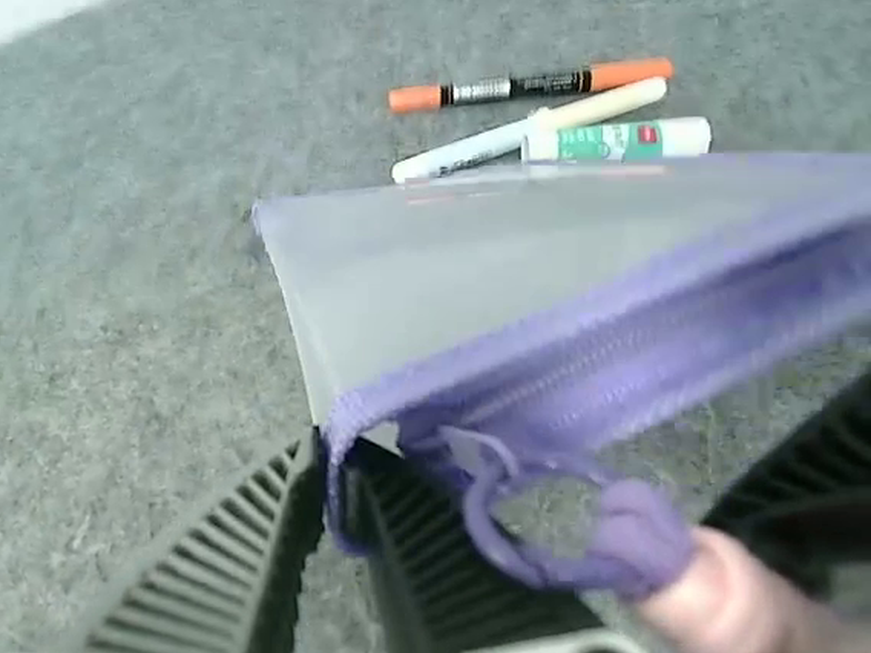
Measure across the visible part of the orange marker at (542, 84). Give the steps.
Actual size ≈ 14.1 cm
Edge pixels: (390, 103), (672, 68)
Size in the image = √((672 − 390)² + (103 − 68)²) = 284 px
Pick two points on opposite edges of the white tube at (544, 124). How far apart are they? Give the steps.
Actual size ≈ 14.2 cm
Edge pixels: (394, 177), (664, 82)
Size in the image = √((664 − 394)² + (177 − 82)²) = 286 px
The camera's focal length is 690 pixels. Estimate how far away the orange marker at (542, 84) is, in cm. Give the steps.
Depth = focal length × actual size ÷ size in the image = 690 × 14.1 ÷ 284 = 34.3 cm
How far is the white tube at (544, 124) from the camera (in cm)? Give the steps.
Depth = focal length × actual size ÷ size in the image = 690 × 14.2 ÷ 286 = 34.3 cm
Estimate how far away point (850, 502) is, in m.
0.08
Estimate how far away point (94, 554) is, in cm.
25.1
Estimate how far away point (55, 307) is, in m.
0.30
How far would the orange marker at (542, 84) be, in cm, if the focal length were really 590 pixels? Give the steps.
Depth = focal length × actual size ÷ size in the image = 590 × 14.1 ÷ 284 = 29.3 cm
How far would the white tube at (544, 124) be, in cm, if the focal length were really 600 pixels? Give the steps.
Depth = focal length × actual size ÷ size in the image = 600 × 14.2 ÷ 286 = 29.8 cm
